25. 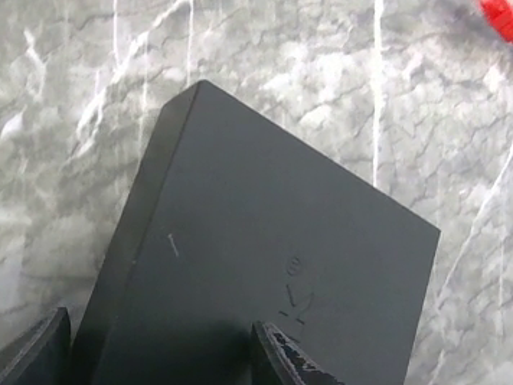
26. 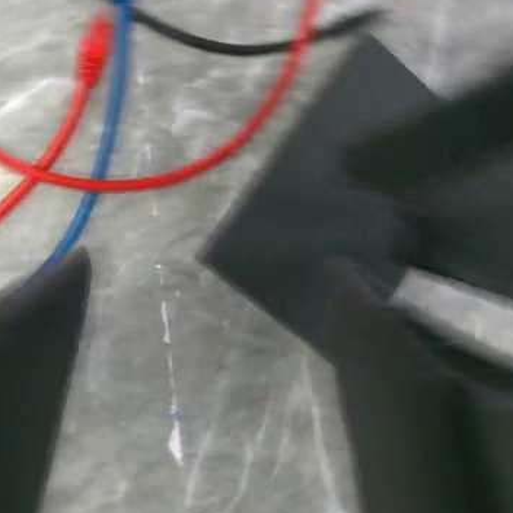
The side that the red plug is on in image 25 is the right.
